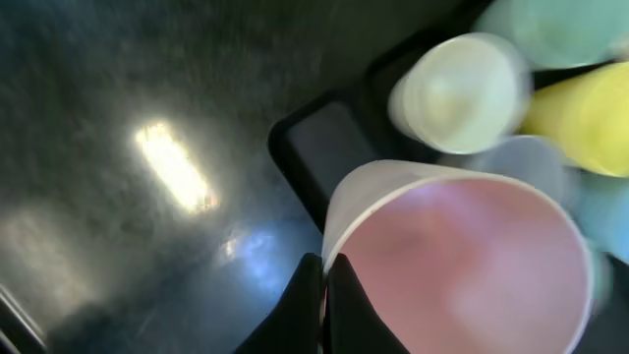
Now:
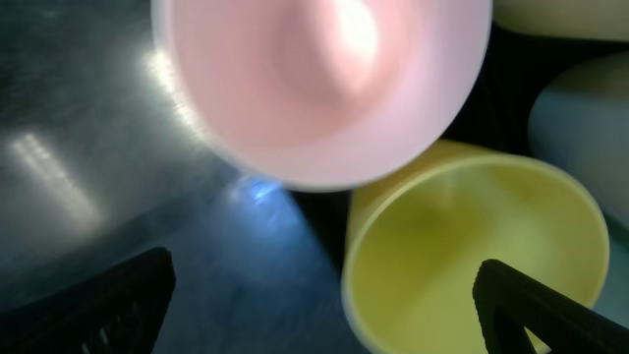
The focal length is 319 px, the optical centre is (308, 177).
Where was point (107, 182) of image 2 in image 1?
[189, 233]
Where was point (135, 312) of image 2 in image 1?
on the gripper
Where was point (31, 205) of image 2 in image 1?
[140, 252]
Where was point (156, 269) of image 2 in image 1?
on the gripper
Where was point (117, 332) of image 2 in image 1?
on the gripper
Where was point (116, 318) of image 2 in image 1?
on the gripper
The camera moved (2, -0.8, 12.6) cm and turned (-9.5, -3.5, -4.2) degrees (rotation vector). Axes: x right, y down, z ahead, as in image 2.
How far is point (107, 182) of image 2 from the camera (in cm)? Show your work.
Match in image 1: (189, 233)
Lens distortion: small
With the camera's turn undone = (189, 233) rotated by (9.5, 3.5, 4.2) degrees = (210, 171)
Disparity in x = 210 - 107 = 103 px
Pixels from centre = 210 - 308 = -98 px
Depth = (focal length * move right - pixels from centre * move ahead) / disparity = (319 * 2 - (-98) * 12.6) / 103 = (638 - (-1234.8)) / 103 = 1872.8 / 103 = 18.2 cm
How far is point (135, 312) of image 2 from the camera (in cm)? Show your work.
Match in image 1: it moves with the camera, so can't triangulate
Depth by eye: about 8.5 cm
